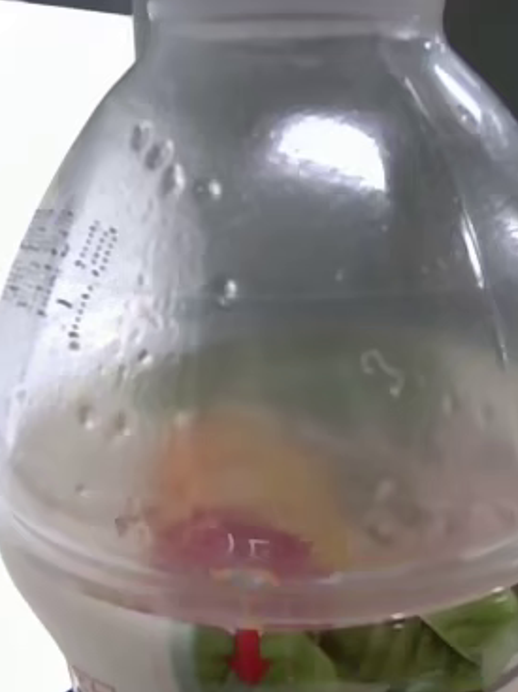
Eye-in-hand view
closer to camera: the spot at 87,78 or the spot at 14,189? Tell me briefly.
The spot at 14,189, I think.
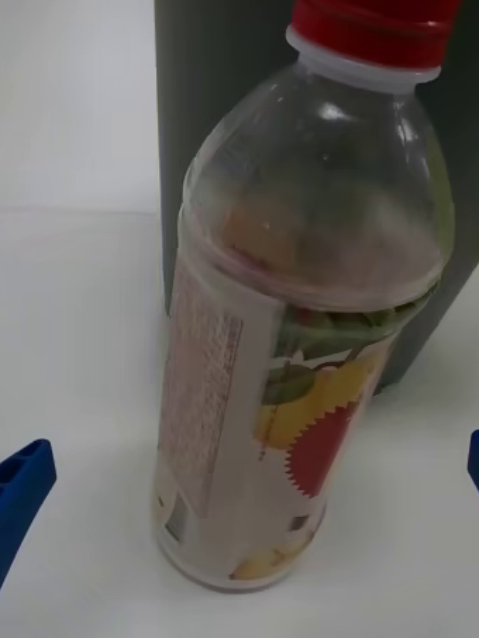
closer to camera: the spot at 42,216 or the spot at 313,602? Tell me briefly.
The spot at 313,602, I think.
